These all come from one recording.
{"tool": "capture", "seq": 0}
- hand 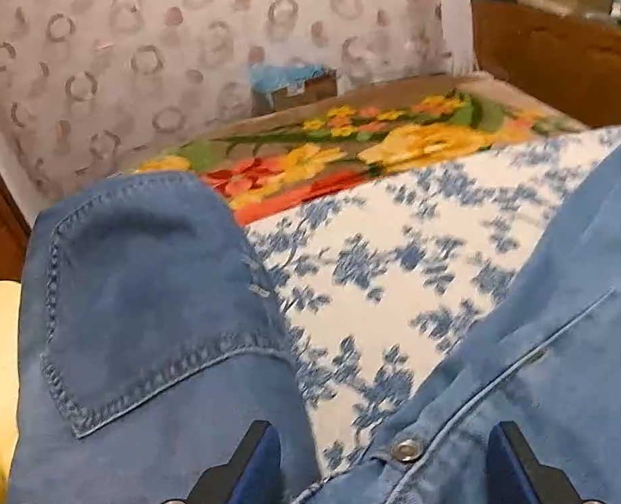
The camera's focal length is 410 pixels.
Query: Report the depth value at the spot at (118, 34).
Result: about 150.2 centimetres
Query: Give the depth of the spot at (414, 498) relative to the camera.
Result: about 9.4 centimetres
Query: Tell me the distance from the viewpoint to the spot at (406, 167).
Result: about 84.5 centimetres
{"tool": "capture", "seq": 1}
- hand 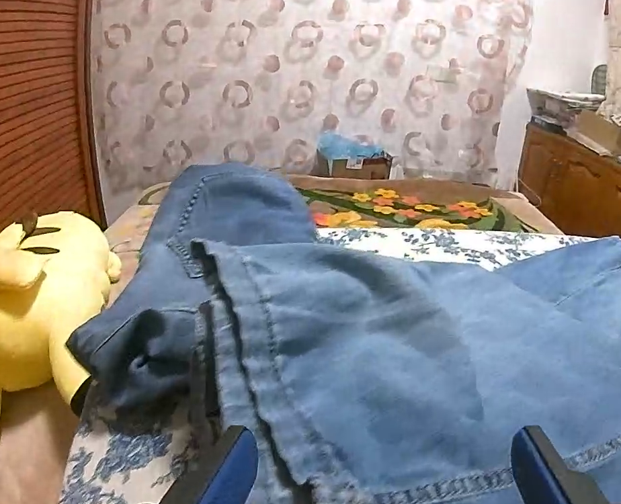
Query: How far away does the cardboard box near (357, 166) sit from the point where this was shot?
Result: about 193.5 centimetres
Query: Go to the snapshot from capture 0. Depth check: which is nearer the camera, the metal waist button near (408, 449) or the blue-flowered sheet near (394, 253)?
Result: the metal waist button
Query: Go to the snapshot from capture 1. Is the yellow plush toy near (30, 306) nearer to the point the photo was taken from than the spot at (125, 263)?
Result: yes
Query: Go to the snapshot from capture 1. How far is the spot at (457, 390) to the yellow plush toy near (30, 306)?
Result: about 52.9 centimetres
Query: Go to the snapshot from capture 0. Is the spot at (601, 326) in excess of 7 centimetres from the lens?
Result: yes
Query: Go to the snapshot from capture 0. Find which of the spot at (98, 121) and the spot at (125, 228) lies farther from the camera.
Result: the spot at (98, 121)
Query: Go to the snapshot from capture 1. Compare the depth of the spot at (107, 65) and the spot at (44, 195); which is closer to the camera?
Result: the spot at (44, 195)
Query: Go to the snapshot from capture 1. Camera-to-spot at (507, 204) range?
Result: about 146.5 centimetres
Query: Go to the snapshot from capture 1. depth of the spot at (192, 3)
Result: about 172.5 centimetres
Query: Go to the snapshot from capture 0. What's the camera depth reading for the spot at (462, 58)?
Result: about 192.9 centimetres
